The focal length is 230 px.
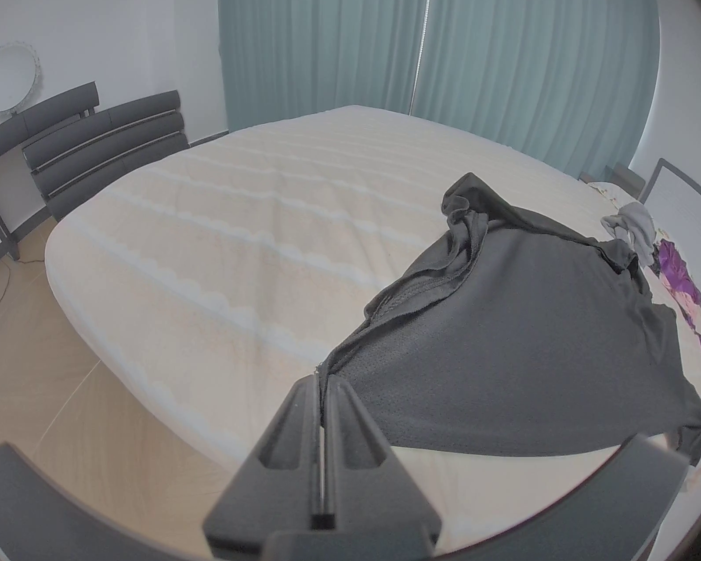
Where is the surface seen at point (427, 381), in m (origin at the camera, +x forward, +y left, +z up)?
(0.125, -0.045, -0.058)

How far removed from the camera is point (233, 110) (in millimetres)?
1573

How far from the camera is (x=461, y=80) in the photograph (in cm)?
103.2

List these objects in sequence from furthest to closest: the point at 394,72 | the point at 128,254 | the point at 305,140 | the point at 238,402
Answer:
the point at 394,72
the point at 305,140
the point at 128,254
the point at 238,402

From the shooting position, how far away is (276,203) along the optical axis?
0.248 metres

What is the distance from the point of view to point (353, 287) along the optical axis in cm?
18.4

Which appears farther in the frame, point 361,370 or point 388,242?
point 388,242

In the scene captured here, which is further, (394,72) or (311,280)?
(394,72)

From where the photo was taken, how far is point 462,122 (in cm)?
121.9

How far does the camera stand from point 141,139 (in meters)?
1.002

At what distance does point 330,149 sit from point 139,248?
1.230ft

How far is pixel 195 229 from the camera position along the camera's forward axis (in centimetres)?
19.9

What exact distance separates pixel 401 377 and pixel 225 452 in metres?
0.109

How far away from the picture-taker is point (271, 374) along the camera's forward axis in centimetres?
12.8

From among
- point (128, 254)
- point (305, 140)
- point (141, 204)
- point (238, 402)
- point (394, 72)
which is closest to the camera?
point (238, 402)

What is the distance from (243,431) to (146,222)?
248mm

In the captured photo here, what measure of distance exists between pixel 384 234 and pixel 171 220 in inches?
9.51

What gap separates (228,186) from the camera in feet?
0.878

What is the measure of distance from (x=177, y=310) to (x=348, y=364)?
0.130 meters

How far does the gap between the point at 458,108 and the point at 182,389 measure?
1759mm

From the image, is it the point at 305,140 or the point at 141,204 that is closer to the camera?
the point at 141,204

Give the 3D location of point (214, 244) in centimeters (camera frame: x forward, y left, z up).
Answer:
(18.9, 12.7, 3.3)

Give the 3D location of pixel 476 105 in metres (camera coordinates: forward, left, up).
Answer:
(1.111, -0.833, 1.077)
